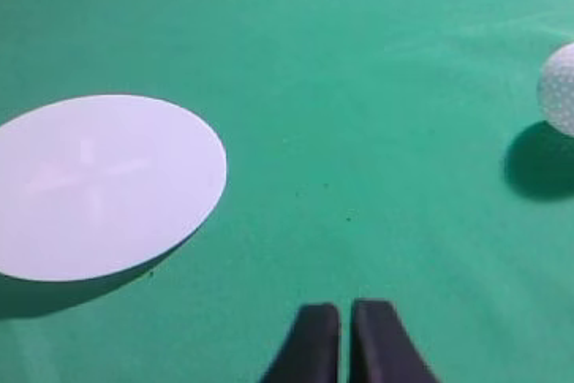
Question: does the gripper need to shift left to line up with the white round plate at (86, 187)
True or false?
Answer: true

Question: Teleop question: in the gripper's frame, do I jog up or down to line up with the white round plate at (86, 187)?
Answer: down

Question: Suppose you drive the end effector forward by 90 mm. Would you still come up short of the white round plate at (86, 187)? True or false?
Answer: true

